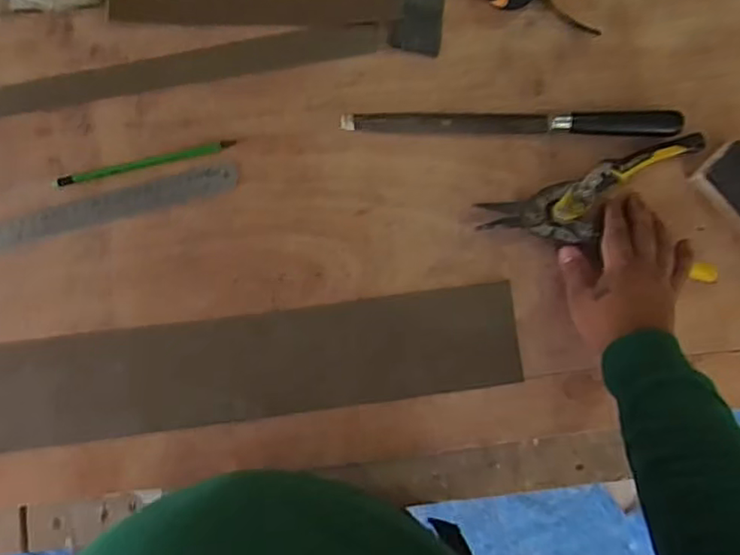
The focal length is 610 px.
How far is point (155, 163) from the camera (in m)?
0.57
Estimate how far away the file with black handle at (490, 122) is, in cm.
59.4
